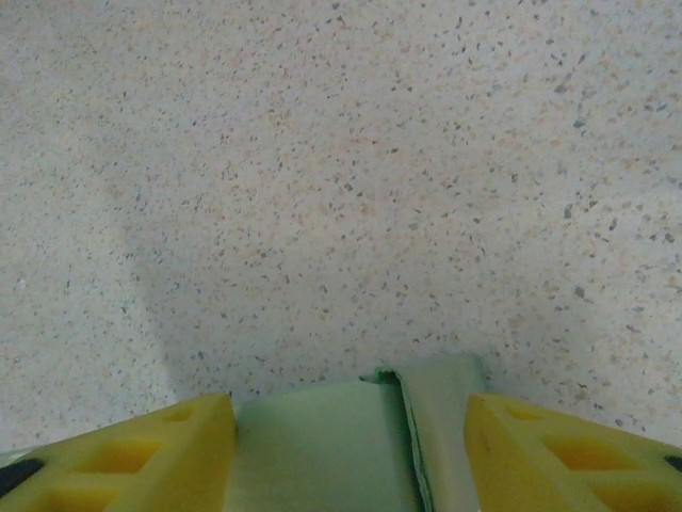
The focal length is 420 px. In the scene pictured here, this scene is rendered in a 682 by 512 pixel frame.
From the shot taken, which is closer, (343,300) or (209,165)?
(343,300)

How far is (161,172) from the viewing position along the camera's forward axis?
270 mm

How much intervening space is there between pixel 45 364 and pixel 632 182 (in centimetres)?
36.4

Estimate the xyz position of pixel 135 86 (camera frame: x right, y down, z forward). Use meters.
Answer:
(-0.147, -0.123, 0.295)

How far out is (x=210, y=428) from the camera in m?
0.080

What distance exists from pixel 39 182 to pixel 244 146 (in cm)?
20.5

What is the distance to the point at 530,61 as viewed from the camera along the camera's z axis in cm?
17.9

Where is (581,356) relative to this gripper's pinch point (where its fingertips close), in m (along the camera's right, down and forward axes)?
(0.088, 0.002, 0.062)

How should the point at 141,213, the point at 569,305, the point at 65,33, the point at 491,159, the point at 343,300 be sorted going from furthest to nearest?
the point at 65,33 > the point at 141,213 > the point at 343,300 > the point at 491,159 > the point at 569,305

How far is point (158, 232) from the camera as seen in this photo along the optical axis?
0.861ft

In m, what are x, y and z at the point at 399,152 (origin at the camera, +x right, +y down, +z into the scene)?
(0.027, -0.052, 0.200)

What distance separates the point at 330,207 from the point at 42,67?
322 millimetres

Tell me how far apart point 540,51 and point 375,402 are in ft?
0.553

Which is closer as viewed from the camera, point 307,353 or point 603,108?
point 603,108

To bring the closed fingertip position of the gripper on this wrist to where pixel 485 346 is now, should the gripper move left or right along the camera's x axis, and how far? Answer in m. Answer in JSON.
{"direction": "right", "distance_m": 0.057}

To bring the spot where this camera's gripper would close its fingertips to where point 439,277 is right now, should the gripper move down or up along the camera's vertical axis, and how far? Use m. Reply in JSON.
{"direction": "up", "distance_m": 0.027}

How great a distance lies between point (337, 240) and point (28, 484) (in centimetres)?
16.0

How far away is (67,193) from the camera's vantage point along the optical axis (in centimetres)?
31.1

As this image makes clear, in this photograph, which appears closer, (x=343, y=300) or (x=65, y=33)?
(x=343, y=300)

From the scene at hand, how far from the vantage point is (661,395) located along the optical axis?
14.3cm

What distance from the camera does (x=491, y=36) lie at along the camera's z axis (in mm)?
188

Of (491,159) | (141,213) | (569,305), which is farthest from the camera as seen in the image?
(141,213)

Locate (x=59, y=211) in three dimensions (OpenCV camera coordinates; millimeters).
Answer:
(-215, -37, 313)

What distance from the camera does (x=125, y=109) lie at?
0.972 feet

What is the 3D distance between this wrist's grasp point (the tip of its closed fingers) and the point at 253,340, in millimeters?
136

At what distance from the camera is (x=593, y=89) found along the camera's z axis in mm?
167

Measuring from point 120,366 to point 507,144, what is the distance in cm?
25.3
